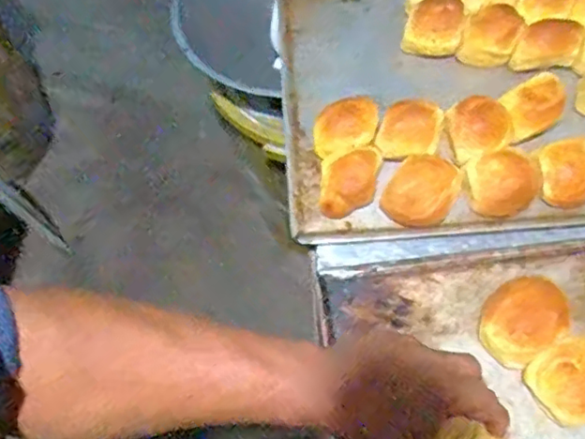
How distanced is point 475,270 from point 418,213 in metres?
0.07

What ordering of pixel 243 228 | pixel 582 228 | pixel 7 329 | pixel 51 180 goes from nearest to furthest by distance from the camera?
pixel 7 329 → pixel 582 228 → pixel 243 228 → pixel 51 180

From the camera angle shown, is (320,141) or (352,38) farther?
(352,38)

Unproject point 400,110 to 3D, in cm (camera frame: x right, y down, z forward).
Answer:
(10.5, -10.6, 58.7)

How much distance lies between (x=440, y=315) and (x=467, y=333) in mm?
28

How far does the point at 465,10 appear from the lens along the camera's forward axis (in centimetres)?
63.9

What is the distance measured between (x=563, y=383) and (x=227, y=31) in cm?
91.7

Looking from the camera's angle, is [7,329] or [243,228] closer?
[7,329]

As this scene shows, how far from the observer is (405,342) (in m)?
0.44

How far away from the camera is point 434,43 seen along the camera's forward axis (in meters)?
0.64

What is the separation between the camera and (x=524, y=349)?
1.649 ft

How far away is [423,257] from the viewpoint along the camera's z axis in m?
0.56

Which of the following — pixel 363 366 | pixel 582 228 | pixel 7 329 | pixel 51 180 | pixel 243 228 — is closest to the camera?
pixel 7 329

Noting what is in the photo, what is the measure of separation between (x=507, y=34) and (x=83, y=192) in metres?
1.24

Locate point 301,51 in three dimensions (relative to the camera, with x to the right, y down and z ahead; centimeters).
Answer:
(1.0, -18.8, 67.8)

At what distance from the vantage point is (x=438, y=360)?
44.0cm

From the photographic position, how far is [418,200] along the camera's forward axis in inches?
22.03

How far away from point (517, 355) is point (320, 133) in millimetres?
270

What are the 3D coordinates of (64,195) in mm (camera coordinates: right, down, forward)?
(-598, -63, 1590)

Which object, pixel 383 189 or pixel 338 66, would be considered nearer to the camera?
pixel 383 189

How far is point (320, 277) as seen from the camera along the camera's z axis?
1.838 ft

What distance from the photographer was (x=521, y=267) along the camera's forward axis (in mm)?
558

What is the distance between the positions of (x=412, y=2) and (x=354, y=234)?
0.880 ft
